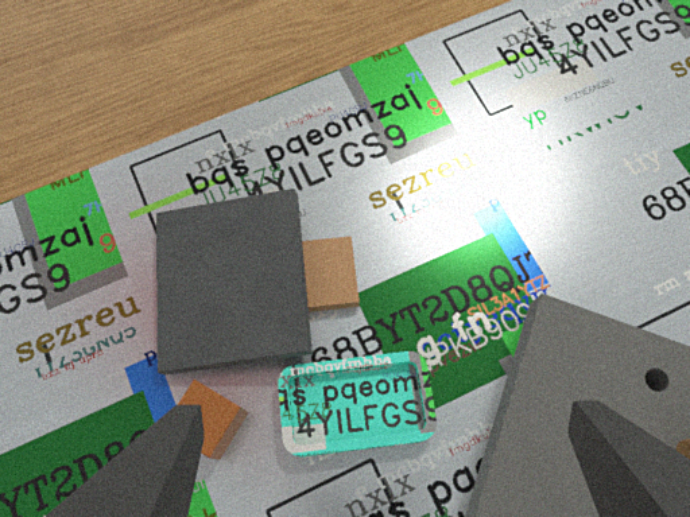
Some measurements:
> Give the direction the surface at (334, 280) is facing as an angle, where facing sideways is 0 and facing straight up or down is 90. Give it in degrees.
90 degrees
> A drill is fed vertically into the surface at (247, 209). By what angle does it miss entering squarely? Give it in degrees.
10 degrees
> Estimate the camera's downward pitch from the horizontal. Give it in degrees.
71 degrees
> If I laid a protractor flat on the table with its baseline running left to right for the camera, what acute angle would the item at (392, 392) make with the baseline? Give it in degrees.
7 degrees
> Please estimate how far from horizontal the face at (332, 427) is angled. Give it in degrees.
0 degrees
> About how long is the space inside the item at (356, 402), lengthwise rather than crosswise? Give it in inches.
3 inches
